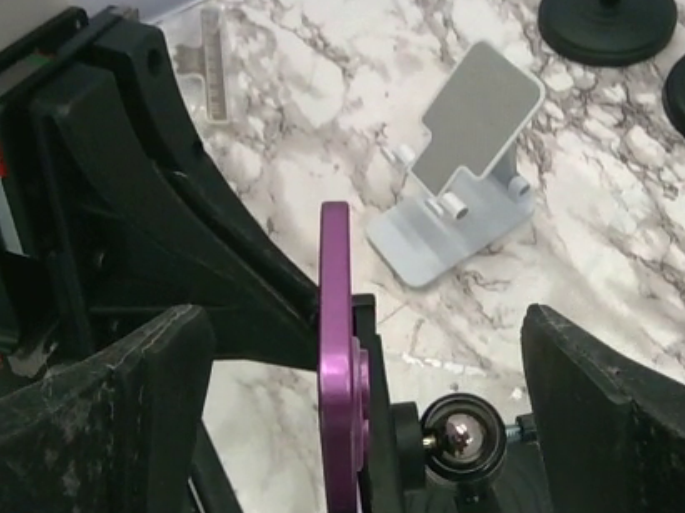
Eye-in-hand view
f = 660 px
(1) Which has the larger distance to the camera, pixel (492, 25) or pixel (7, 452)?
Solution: pixel (492, 25)
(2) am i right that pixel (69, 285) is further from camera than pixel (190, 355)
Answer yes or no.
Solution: Yes
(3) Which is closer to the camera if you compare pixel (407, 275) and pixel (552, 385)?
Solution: pixel (552, 385)
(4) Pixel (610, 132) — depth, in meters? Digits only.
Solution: 0.477
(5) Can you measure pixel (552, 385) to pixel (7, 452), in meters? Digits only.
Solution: 0.089
